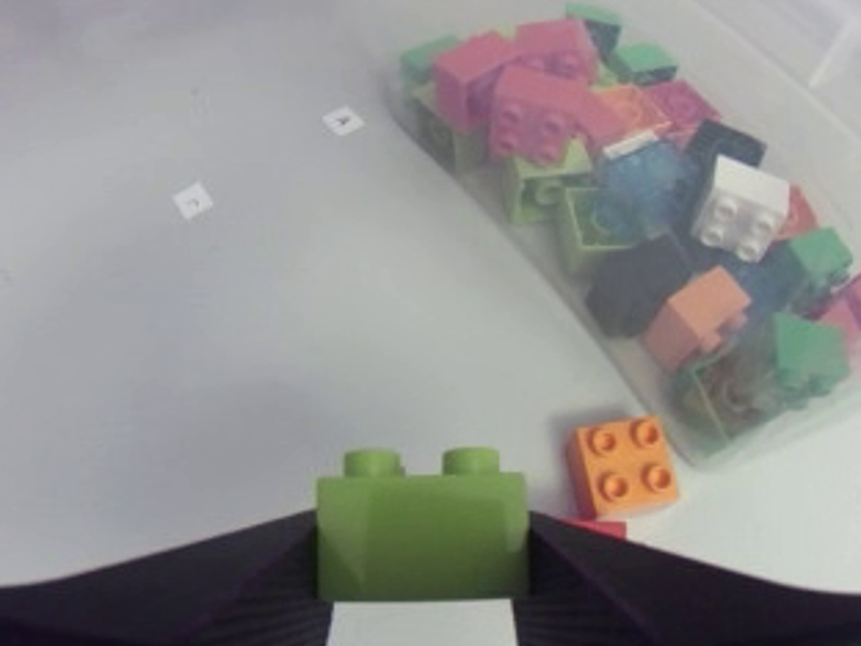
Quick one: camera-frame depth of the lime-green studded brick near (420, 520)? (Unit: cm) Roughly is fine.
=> Approximately 9cm
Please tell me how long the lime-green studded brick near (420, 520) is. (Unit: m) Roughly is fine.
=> Approximately 0.03m
